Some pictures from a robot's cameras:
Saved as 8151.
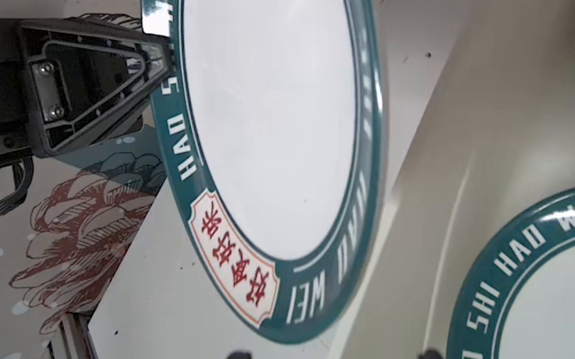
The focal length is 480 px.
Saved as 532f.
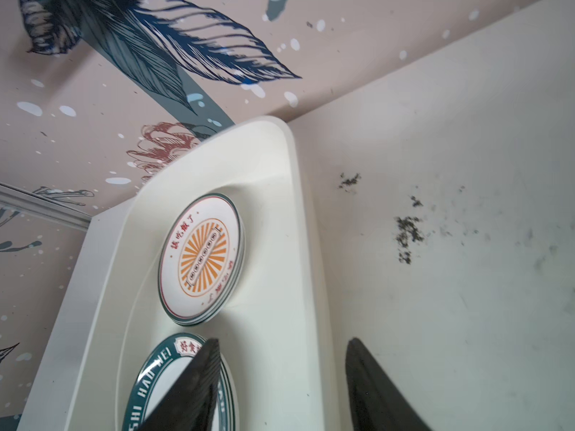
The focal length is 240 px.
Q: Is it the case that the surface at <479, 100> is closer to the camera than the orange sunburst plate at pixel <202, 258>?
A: Yes
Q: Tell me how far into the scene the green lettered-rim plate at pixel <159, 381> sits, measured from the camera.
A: About 32.5 centimeters
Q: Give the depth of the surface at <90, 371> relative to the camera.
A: About 31.0 centimeters
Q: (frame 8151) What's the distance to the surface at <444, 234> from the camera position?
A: About 28.5 centimeters
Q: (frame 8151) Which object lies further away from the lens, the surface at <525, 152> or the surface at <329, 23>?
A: The surface at <525, 152>
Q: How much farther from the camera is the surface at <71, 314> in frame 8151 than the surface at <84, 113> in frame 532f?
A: 32.7 centimeters
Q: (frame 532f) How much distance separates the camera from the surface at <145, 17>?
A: About 29.6 centimeters
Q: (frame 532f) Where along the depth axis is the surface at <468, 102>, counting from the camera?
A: About 26.4 centimeters
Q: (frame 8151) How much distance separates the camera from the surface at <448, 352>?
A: About 27.9 centimeters
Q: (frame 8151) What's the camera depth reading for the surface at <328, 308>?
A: About 14.8 centimeters
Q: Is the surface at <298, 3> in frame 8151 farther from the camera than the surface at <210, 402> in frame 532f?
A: Yes
